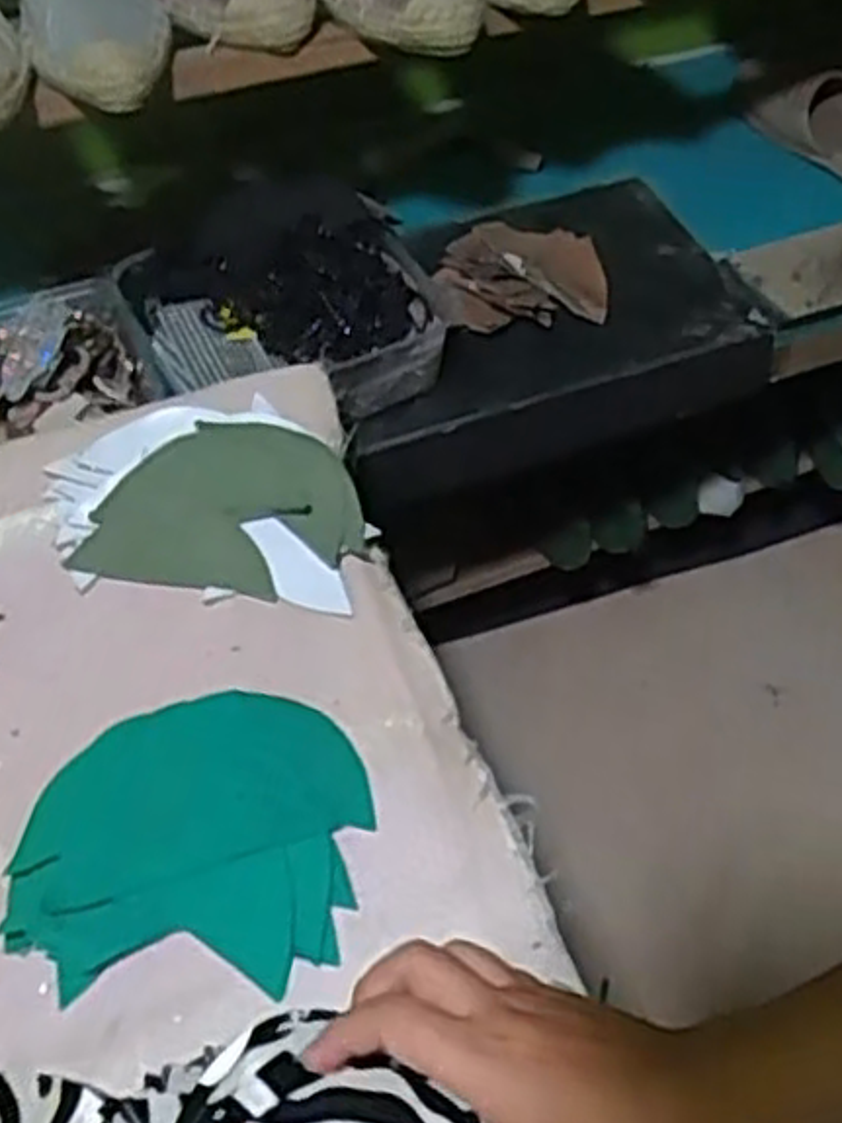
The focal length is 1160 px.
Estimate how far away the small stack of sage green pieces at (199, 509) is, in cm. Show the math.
Edge pixels: (89, 514), (366, 549)
Physical span ≈ 14.6 cm
Span in the image = √((366 - 89)² + (549 - 514)²) = 279 px
Depth = focal length · physical span / span in the image = 1160 · 14.6 / 279 = 60.7 cm
